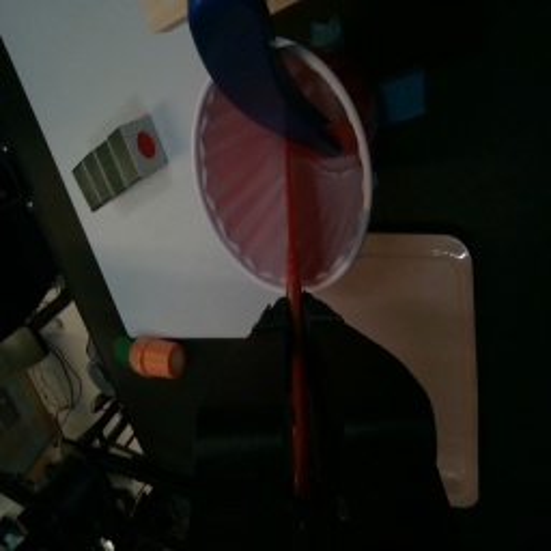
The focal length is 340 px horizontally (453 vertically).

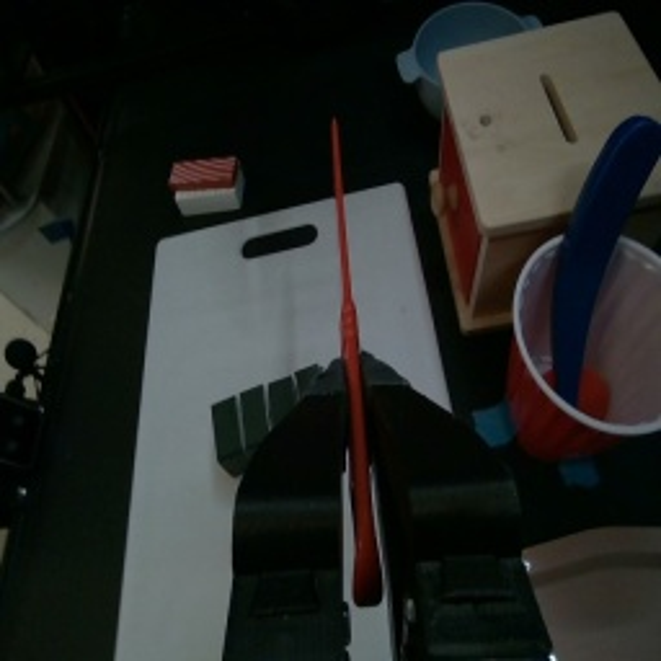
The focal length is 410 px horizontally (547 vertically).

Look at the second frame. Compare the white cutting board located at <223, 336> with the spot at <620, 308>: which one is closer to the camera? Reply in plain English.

The spot at <620, 308> is closer to the camera.

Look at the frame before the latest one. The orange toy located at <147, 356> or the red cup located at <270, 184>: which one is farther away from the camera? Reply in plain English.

The orange toy sits farther back.

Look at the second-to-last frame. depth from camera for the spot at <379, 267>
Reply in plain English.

The depth is 27.3 centimeters.

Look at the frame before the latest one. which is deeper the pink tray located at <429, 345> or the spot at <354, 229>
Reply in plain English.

The pink tray located at <429, 345>, it's more distant.

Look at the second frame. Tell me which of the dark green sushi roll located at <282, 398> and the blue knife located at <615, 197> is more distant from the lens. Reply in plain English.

I think the dark green sushi roll.

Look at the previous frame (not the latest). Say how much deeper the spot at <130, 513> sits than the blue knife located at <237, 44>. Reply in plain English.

Around 62.8 centimeters deeper.

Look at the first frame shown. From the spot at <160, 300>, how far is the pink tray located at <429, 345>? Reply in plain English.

About 30.6 centimeters.

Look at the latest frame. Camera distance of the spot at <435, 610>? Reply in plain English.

Its depth is about 6.8 centimeters.

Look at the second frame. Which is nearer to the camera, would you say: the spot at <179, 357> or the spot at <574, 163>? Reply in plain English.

Should be the spot at <574, 163>.

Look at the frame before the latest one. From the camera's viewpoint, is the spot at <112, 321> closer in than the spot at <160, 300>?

Nope.

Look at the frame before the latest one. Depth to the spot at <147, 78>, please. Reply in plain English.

30.5 centimeters, roughly.

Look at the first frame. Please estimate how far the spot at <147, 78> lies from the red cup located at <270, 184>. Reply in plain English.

About 16.6 centimeters apart.

